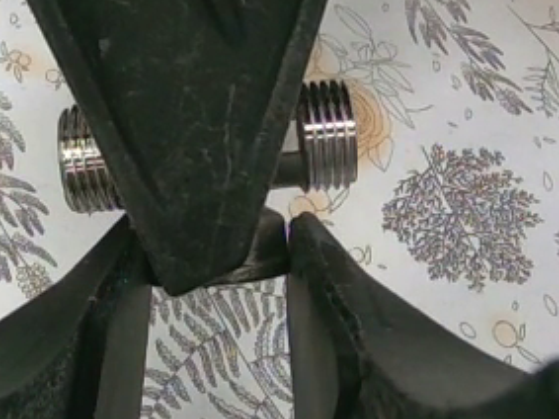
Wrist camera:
[request] How far off is the spot at (297, 234) from whoever took this picture, in millimeters?
[reply] Approximately 133 millimetres.
[request] How far off is the spot at (70, 342) from whoever took this picture, in millimeters?
[reply] Approximately 85 millimetres.
[request] How far off is the spot at (496, 20) from whoever took this picture, in millimeters?
[reply] Approximately 342 millimetres.
[request] How far off is the spot at (238, 93) from whoever took this picture, in millimeters?
[reply] Approximately 107 millimetres.
[request] How far off is the spot at (101, 196) from whoever took this picture, in millimeters?
[reply] Approximately 132 millimetres.
